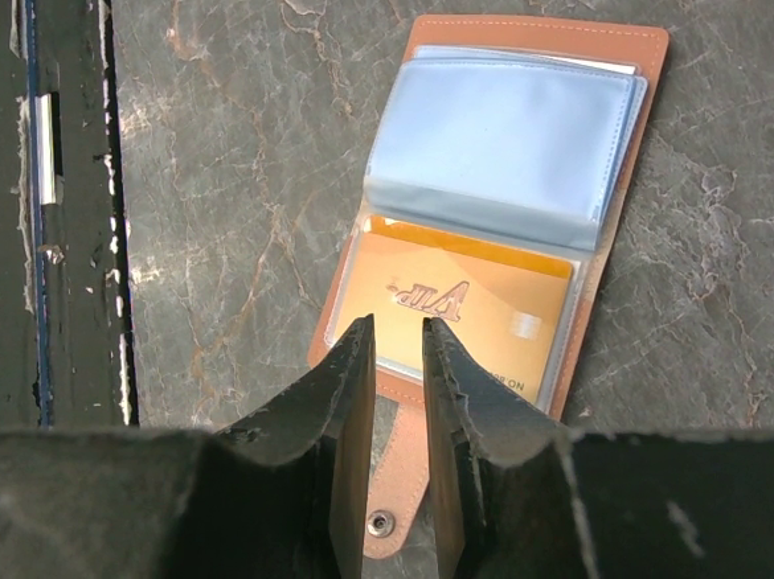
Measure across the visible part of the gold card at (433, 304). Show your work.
Actual span ≈ 8.7 cm
Endpoints: (343, 283), (554, 333)
Span in pixels = √((554 − 343)² + (333 − 283)²) = 217 px
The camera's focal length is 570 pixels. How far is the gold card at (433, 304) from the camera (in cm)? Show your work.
Depth = focal length × actual span / span in pixels = 570 × 8.7 / 217 = 22.9 cm
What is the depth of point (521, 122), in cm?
20.9
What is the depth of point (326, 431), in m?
0.077
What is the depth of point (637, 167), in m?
0.207
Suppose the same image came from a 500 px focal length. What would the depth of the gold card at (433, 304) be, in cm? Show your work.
Depth = focal length × actual span / span in pixels = 500 × 8.7 / 217 = 20.0 cm
